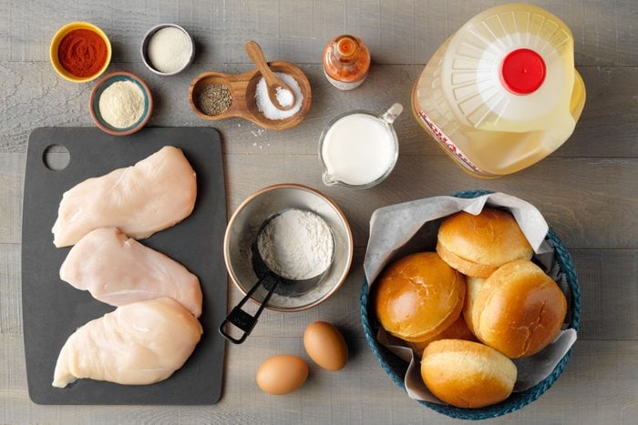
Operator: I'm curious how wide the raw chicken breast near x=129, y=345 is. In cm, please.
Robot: From the image, the width of the raw chicken breast near x=129, y=345 is estimated at 9.3 centimetres.
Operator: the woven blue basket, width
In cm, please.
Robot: For the woven blue basket, the width is 23.7 centimetres.
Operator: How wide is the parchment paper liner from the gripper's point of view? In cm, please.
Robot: For the parchment paper liner, the width is 25.0 centimetres.
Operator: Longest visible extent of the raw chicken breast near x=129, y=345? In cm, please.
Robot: Physically, the raw chicken breast near x=129, y=345 is about 17.5 centimetres in length.
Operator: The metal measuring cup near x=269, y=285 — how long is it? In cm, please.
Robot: Judging from the image, the metal measuring cup near x=269, y=285 is about 17.3 centimetres long.
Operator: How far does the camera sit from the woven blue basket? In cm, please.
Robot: The depth of the woven blue basket is 90.9 centimetres.
